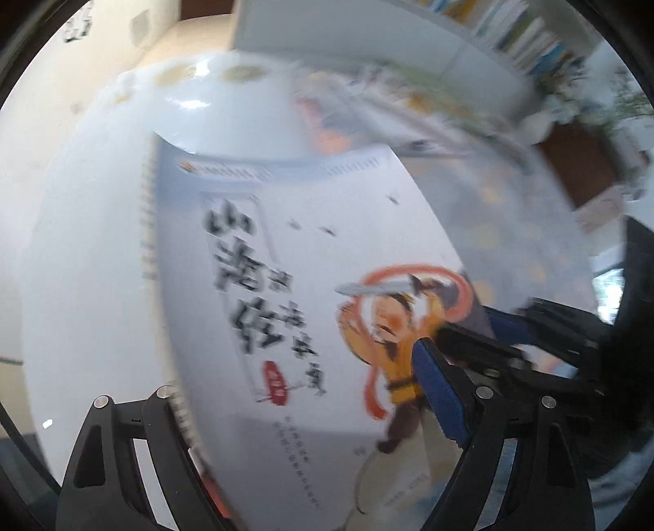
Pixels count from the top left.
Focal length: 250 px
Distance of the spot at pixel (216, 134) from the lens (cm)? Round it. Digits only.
23
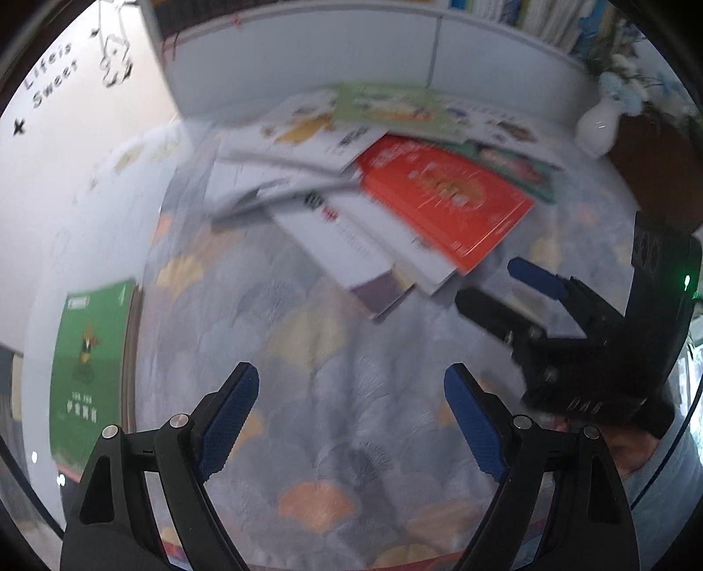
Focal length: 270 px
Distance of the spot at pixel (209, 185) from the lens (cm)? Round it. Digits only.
26
